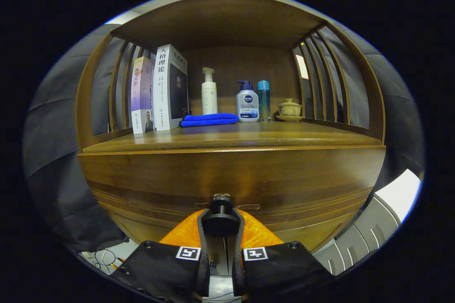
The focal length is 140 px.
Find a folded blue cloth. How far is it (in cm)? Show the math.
Location: (209, 119)
Edge pixels: (181, 121), (238, 117)
Size in the image = √((238 - 181)² + (121 - 117)²) = 57 px
Real size ≈ 13.1 cm
Depth = focal length · real size / size in the image = 140 · 13.1 / 57 = 32.2 cm
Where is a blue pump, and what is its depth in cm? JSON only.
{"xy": [247, 103], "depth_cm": 33.7}
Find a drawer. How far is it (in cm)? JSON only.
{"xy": [288, 189], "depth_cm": 13.5}
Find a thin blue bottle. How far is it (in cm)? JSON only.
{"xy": [263, 99], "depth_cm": 34.2}
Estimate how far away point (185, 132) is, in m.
0.206
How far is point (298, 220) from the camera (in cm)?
14.9
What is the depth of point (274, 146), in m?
0.126
